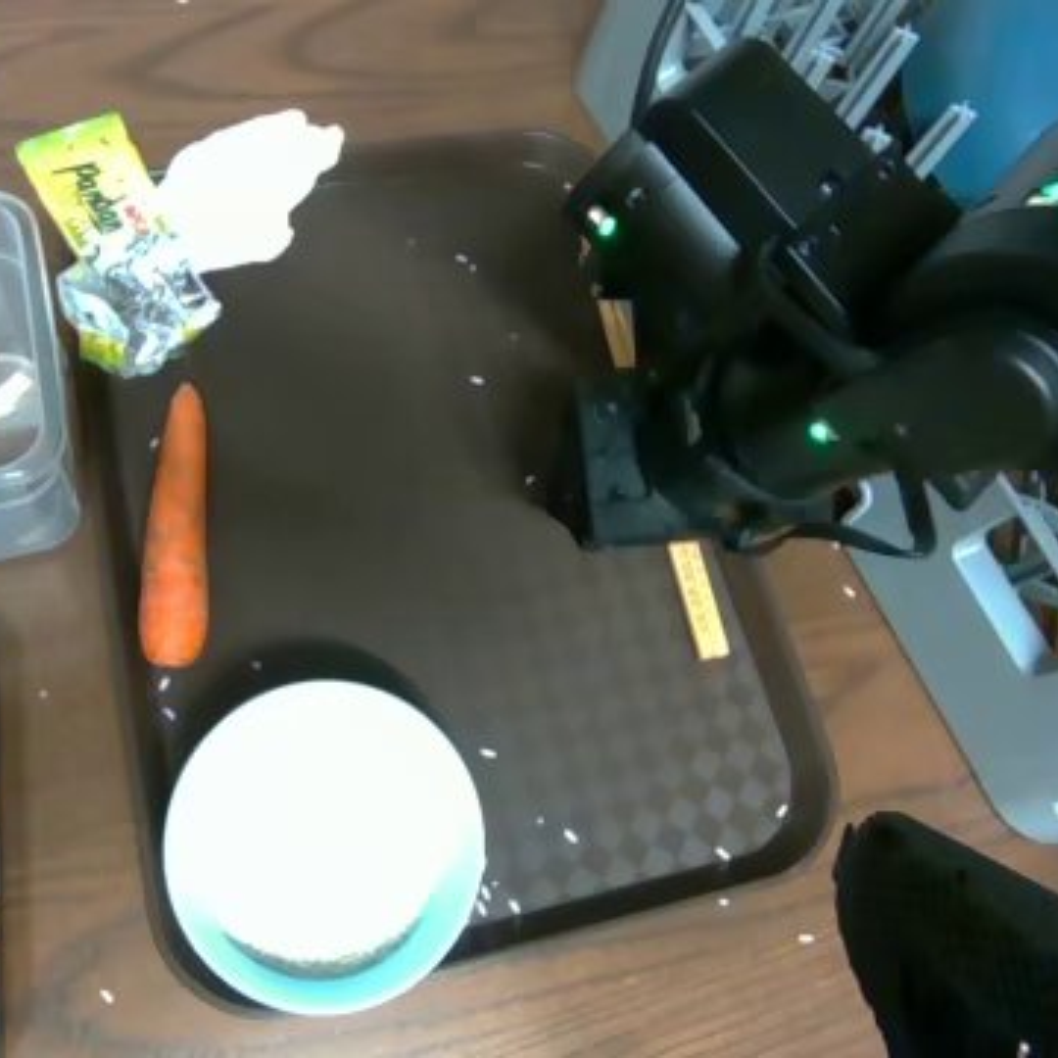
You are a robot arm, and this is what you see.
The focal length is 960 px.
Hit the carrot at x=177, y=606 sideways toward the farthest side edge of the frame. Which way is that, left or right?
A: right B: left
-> A
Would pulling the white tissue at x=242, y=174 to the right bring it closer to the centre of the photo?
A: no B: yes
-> B
